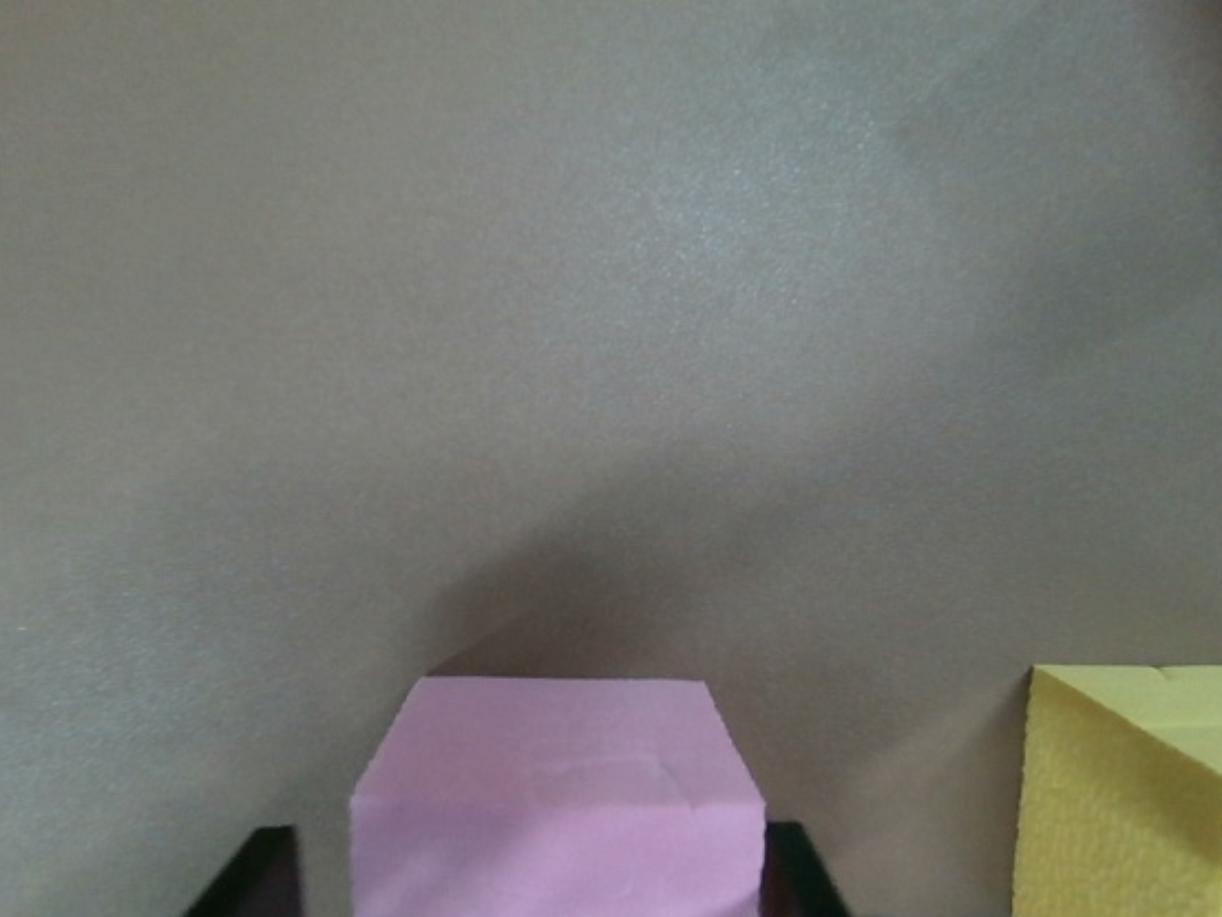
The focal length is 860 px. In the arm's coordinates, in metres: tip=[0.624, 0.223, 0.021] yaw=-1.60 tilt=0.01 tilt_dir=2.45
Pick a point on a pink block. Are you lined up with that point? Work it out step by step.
Pink block: pixel (560, 834)
Going straight down, the gripper lands at: (530, 845)
Error right in the image ≈ 0.008 m
Error up in the image ≈ 0.017 m
Image right, in the arm's axes = (cos(yaw), sin(yaw)) = (cos(-1.60), sin(-1.60)) = (-0.029, -1.000)
Image up, in the arm's axes = (-sin(yaw), cos(yaw)) = (1.000, -0.029)
Move = error right × image right + error up × image up = 0.008 × (-0.029, -1.000) + 0.017 × (1.000, -0.029) = (0.017, -0.008) m
Goal = tip + move = (0.624, 0.223) + (0.017, -0.008) = (0.641, 0.215) m
Distance to move = √(0.017² + (-0.008)²) = 0.019 m
Lined up (within 0.02 m)? 0.019 < 0.02, so yes
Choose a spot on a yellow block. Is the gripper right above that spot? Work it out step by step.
Yellow block: pixel (1152, 816)
Going straight down, the gripper lands at: (530, 845)
Error right in the image ≈ 0.112 m
Error up in the image ≈ 0.008 m
Image right, in the arm's axes = (cos(yaw), sin(yaw)) = (cos(-1.60), sin(-1.60)) = (-0.029, -1.000)
Image up, in the arm's axes = (-sin(yaw), cos(yaw)) = (1.000, -0.029)
Move = error right × image right + error up × image up = 0.112 × (-0.029, -1.000) + 0.008 × (1.000, -0.029) = (0.005, -0.112) m
Goal = tip + move = (0.624, 0.223) + (0.005, -0.112) = (0.629, 0.111) m
Distance to move = √(0.005² + (-0.112)²) = 0.112 m
Lined up (within 0.02 m)? 0.112 ≥ 0.02, so no
